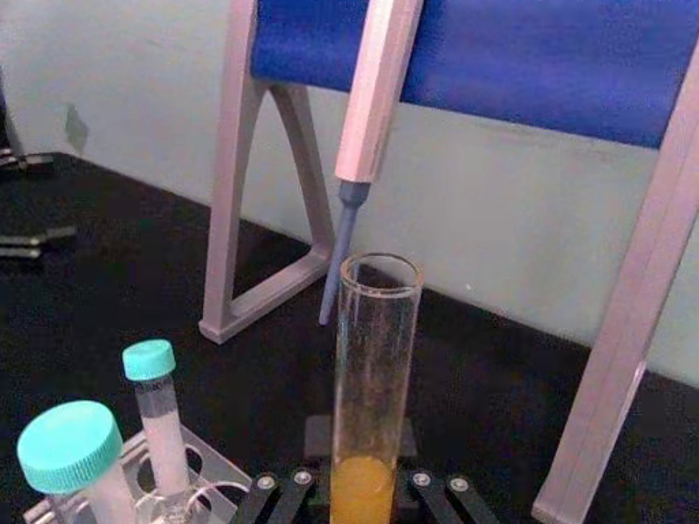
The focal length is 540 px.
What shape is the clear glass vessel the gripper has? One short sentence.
It's a tall, narrow cylinder with an open round top.
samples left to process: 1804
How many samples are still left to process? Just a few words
1804 samples
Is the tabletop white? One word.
No
distance camera the point at (590,512)
Roughly 31.1 cm.
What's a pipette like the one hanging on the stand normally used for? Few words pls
transferring small amounts of liquid
